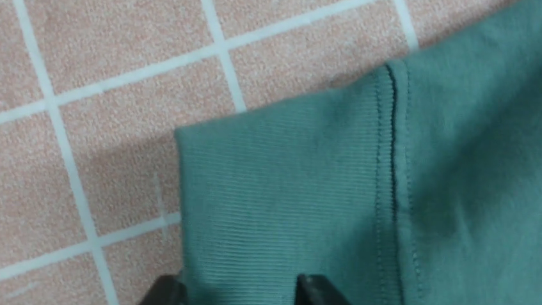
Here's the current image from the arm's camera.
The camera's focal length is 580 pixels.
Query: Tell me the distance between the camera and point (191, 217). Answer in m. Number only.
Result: 0.130
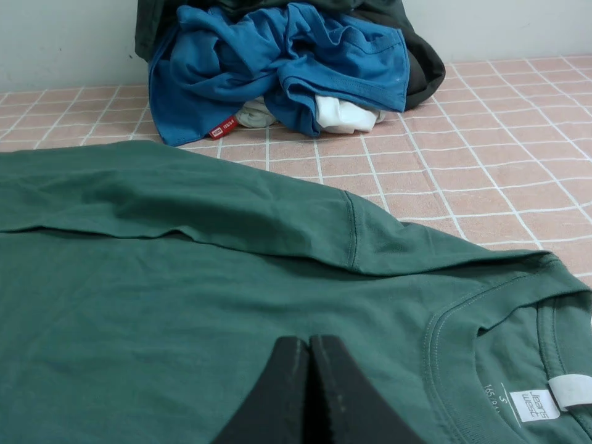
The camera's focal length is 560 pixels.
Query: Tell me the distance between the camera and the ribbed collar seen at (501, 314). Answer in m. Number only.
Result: 0.338
